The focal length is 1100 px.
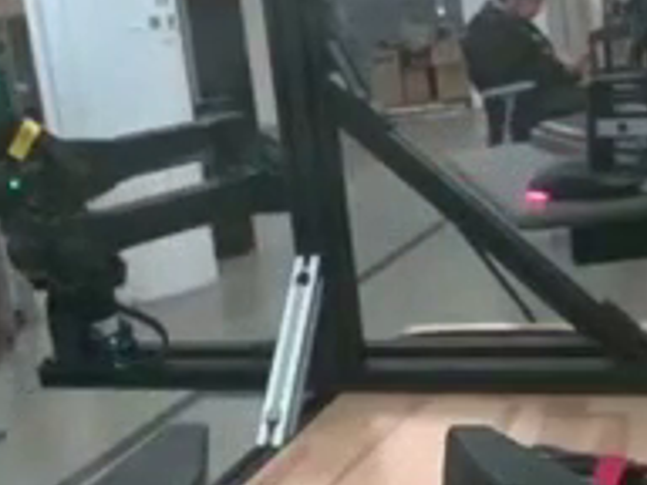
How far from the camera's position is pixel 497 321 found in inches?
36.89

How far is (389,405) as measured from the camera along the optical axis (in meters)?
0.803

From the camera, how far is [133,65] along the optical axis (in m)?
3.862

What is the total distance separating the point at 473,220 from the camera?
79.2 centimetres

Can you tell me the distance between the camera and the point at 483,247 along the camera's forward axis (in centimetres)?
79.4

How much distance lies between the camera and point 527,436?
0.712m

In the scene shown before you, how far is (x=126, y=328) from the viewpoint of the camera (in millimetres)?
949

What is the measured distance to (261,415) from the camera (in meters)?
0.773

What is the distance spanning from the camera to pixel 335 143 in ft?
2.641
